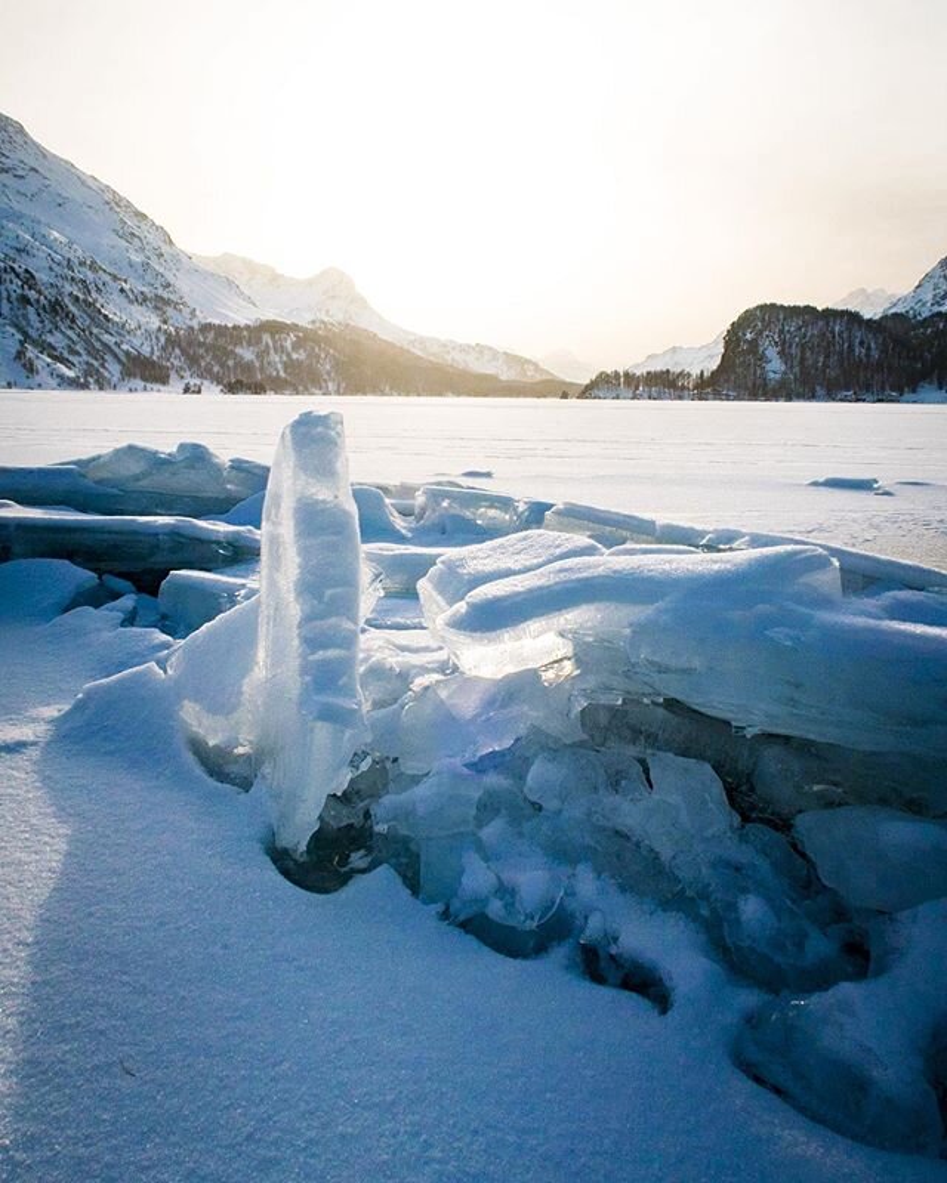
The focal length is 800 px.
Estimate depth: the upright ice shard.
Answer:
About 1.29 m
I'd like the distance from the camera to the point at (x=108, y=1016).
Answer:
About 1.27 m
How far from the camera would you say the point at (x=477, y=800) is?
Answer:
About 1.29 m
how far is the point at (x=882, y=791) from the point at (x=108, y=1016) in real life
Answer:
About 1.28 m
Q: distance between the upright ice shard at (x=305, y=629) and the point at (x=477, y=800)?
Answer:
About 0.39 m
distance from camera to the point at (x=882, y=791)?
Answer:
About 1.28 m
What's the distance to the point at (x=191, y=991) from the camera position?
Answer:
About 1.28 m
